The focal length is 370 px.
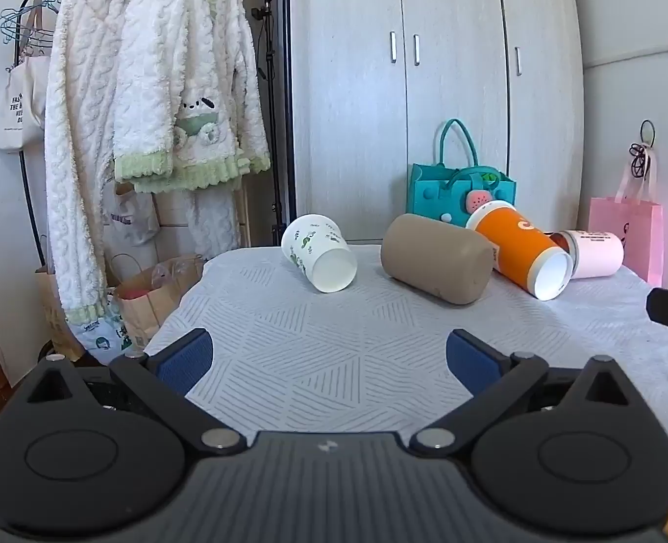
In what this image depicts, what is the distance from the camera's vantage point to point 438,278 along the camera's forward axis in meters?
0.34

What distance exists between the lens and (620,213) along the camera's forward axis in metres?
0.84

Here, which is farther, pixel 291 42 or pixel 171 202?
pixel 171 202

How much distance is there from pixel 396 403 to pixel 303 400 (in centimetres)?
6.2

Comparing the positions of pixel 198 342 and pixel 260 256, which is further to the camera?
pixel 260 256

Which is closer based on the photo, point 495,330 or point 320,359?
point 320,359

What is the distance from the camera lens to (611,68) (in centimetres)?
81.7

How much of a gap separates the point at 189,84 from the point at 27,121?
0.63 metres

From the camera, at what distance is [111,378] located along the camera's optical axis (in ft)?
0.26

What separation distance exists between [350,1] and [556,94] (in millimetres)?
764

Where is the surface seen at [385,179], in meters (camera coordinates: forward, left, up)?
(1.078, -0.159, 0.278)

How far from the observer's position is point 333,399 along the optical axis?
0.24m

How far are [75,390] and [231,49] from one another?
0.98 m

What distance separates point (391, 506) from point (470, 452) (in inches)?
0.87

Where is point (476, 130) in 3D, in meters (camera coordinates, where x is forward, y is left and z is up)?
(1.027, -0.454, 0.437)

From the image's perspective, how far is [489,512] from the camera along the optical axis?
4.3 cm

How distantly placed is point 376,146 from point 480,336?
854 mm

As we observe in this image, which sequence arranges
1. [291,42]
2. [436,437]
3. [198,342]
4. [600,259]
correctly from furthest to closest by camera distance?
1. [291,42]
2. [600,259]
3. [198,342]
4. [436,437]

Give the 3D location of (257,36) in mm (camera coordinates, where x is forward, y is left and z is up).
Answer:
(1136, 283, 873)

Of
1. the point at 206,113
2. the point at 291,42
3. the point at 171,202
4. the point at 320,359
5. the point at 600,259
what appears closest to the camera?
the point at 320,359

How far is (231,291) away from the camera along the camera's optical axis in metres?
0.39

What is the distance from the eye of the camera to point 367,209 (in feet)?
3.65

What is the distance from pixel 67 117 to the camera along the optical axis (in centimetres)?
61.9
